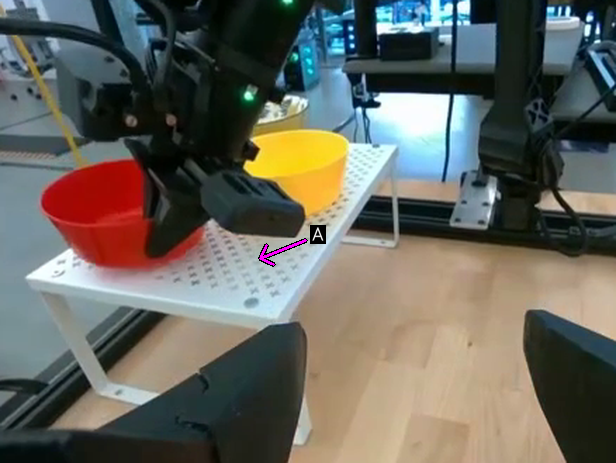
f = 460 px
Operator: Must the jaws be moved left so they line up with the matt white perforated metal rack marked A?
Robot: Yes.
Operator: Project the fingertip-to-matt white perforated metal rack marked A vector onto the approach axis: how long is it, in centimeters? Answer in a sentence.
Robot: Moving straight along its axis, the tool tip reaches the level of the matt white perforated metal rack marked A after 22.6 centimetres.
